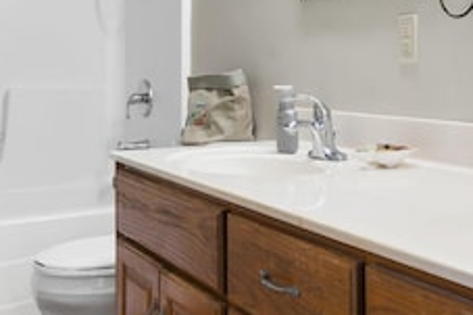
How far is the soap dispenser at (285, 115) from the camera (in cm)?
178.8
